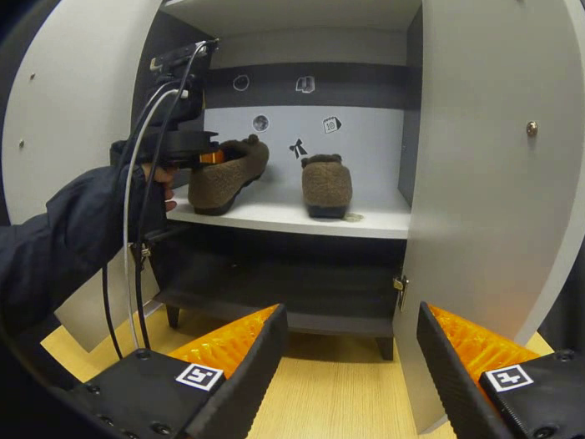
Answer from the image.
distance camera the point at <151, 298>
(Unit: centimeters) Roughly is fine. Answer in JSON.
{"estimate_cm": 48}
Guess how far the point at <366, 401> is from the lens. (Unit: centimeters) Roughly is fine. Answer in JSON.
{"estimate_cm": 35}
Tell me the distance between the camera and the point at <386, 298>. (Unit: centimeters) Roughly is fine. Answer in JSON.
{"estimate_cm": 47}
If you stretched a string from the point at <386, 298> straight to the point at <226, 118>, how long would it be in centimeters? Roughly is fine. Answer in JSON.
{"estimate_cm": 62}
Depth comparison between the point at <485, 312> and the point at <226, 118>: which is farther? Answer in JSON.
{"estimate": "point at <226, 118>"}
At what distance from the camera does the point at <273, 243> appear in centimeters? Roughly is fine. Answer in JSON.
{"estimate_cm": 70}
